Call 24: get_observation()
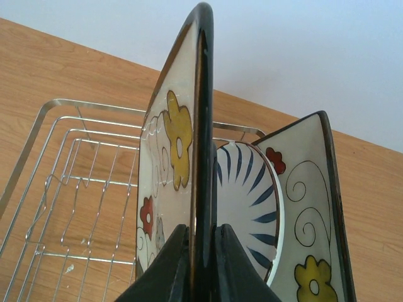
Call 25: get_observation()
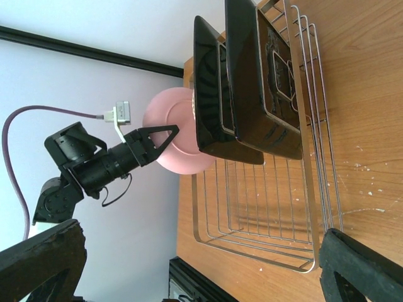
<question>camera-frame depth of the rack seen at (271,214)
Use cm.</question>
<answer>50.4 centimetres</answer>
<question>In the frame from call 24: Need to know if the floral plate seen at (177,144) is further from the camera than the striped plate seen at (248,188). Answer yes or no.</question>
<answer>no</answer>
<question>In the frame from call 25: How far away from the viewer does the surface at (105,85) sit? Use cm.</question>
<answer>85.7 centimetres</answer>
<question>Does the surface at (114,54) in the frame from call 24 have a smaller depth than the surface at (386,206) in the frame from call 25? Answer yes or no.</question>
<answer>no</answer>
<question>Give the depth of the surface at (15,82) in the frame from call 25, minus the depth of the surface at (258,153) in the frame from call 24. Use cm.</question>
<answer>46.5 centimetres</answer>
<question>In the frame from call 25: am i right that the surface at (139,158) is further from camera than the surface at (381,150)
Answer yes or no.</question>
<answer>yes</answer>
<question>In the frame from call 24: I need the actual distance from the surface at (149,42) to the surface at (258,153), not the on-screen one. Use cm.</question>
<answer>30.6 centimetres</answer>
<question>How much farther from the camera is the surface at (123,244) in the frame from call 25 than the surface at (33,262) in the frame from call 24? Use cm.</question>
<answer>51.8 centimetres</answer>
